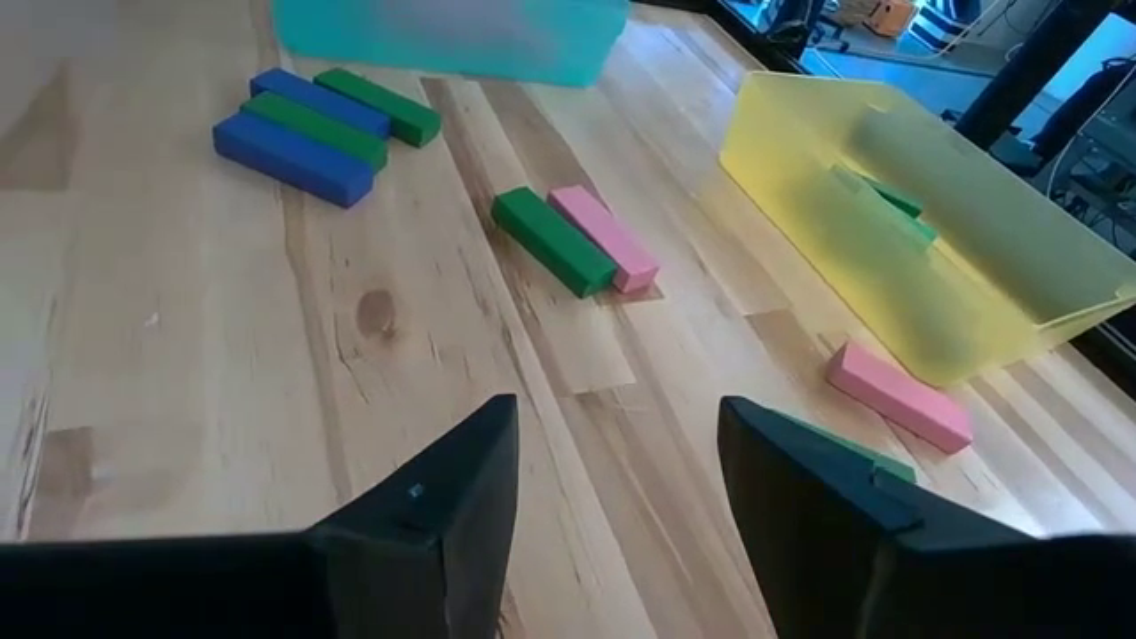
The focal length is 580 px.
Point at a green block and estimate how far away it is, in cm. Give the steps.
Pixel: (529, 220)
Edges: (537, 258), (569, 222)
Size in the image = sqrt((569 - 537)^2 + (258 - 222)^2) = 48 px
Actual size: about 2.7 cm
Depth = focal length * actual size / size in the image = 580 * 2.7 / 48 = 32.6 cm
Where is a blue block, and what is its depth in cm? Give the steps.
Pixel: (313, 167)
Edges: (216, 126), (370, 191)
Size in the image = sqrt((370 - 216)^2 + (191 - 126)^2) = 167 px
Actual size: about 8.0 cm
Depth = focal length * actual size / size in the image = 580 * 8.0 / 167 = 27.8 cm
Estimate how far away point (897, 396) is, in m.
0.300
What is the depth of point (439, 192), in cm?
32.9
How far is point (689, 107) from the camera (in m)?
0.510
